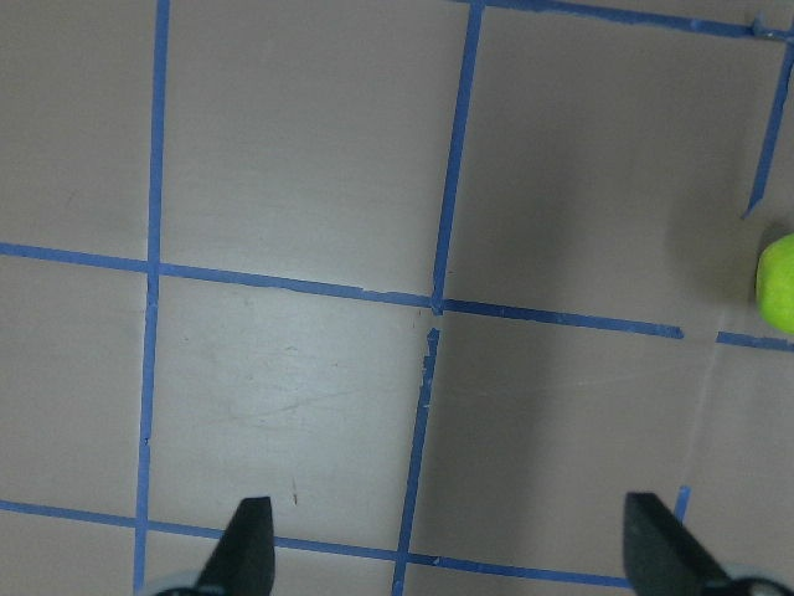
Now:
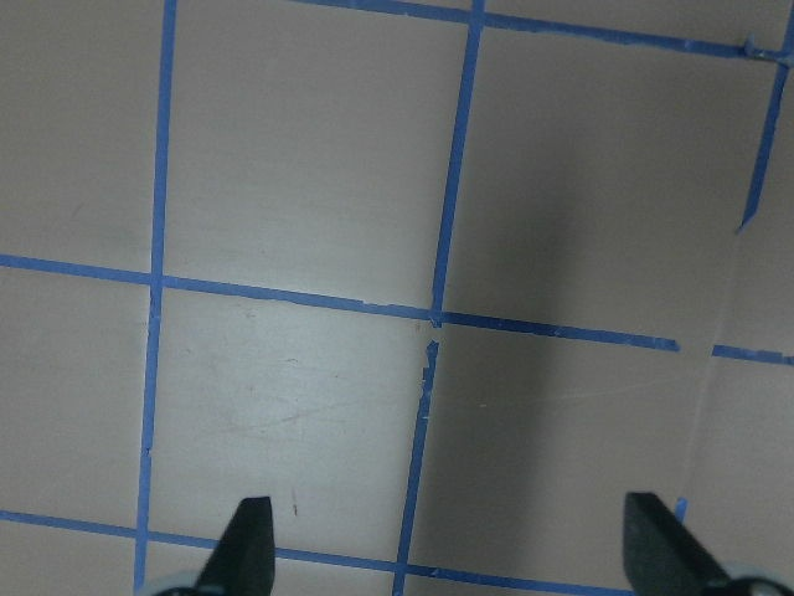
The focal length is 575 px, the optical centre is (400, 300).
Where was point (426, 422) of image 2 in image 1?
[426, 411]
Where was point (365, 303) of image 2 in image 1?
[365, 290]
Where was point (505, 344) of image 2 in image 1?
[507, 332]
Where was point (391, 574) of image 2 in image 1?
[392, 562]
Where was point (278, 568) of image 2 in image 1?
[278, 560]
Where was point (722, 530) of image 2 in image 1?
[726, 519]
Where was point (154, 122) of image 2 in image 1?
[149, 106]
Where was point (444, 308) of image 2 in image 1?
[445, 295]
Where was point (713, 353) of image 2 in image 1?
[718, 340]
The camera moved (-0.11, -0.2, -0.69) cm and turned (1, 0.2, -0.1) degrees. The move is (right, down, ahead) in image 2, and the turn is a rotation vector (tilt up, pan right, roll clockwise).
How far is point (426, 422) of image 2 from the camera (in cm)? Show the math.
Same point in image 1: (426, 411)
Lens distortion: small
Without the rotation = (426, 411) rotated by (-1, -0.2, 0.1) degrees = (424, 421)
Shift in x = 424 − 426 = -2 px, too small to triangulate
Depth by eye ≈ 50.8 cm
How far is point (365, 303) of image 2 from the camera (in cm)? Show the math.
Same point in image 1: (365, 290)
Lens distortion: small
Without the rotation = (365, 290) rotated by (-1, -0.2, 0.1) degrees = (363, 300)
Shift in y = 300 − 303 = -3 px, too small to triangulate
Depth by eye ≈ 49.1 cm
